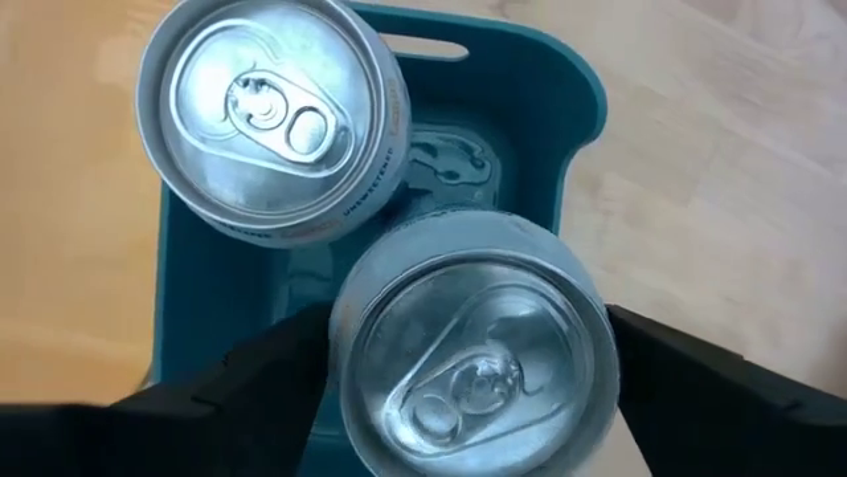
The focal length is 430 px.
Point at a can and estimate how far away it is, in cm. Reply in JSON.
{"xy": [271, 94], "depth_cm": 9.0}
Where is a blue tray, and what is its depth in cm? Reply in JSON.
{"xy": [507, 101], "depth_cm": 17.7}
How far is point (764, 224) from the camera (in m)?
0.23
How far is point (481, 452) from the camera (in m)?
0.09
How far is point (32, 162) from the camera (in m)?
0.21
